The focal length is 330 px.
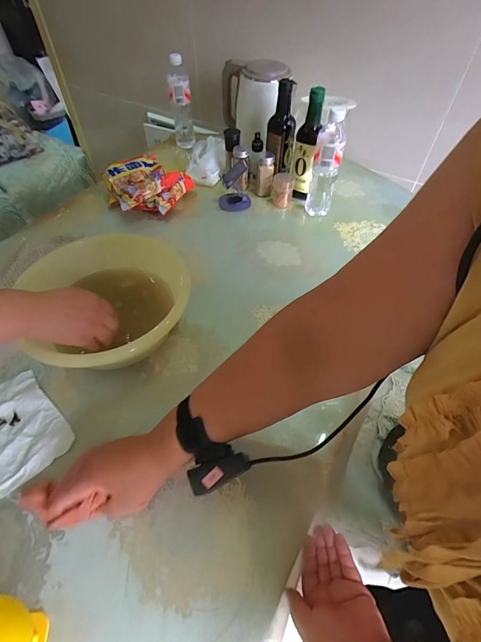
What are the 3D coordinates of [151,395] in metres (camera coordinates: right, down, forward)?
(-0.149, 0.125, 0.552)

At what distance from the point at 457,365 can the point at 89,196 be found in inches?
38.71

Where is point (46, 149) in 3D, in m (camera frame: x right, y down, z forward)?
(-1.127, -0.994, 1.909)

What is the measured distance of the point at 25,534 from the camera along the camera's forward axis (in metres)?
0.421

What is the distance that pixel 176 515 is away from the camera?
0.433 metres

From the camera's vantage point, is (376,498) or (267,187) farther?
(267,187)

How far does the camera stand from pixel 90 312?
0.489 m

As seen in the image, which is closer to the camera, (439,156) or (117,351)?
(117,351)

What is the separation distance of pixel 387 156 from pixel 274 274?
698mm

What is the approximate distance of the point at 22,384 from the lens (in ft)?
1.794

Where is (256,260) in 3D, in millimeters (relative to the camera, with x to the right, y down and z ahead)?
(36, -140, 756)

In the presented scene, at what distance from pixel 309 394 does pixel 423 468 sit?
12.3cm

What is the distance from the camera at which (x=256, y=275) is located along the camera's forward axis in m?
0.733

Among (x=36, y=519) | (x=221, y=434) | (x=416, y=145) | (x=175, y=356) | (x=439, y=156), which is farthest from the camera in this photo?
(x=416, y=145)

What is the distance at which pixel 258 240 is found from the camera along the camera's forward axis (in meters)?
0.804

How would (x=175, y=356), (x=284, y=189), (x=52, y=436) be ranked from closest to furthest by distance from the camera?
1. (x=52, y=436)
2. (x=175, y=356)
3. (x=284, y=189)

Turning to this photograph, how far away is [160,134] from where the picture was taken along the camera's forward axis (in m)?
1.449

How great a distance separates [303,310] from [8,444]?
18.91 inches

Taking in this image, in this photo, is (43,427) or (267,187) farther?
(267,187)

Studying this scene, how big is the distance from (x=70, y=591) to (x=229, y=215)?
0.785 metres

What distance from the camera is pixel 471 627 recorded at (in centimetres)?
18.0

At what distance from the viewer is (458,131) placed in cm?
91.9

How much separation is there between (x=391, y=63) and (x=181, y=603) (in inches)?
49.18
